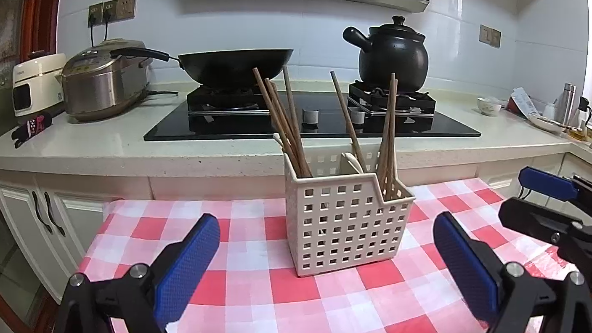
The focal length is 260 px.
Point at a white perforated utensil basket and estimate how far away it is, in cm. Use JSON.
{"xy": [346, 221], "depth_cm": 27.7}
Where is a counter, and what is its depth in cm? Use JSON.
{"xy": [117, 148], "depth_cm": 37.5}
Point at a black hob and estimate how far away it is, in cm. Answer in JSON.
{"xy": [311, 118], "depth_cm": 52.8}
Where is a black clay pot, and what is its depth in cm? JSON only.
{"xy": [390, 55], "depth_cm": 65.3}
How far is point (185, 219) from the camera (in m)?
0.372
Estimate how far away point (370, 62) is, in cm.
68.6
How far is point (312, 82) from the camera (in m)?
0.973
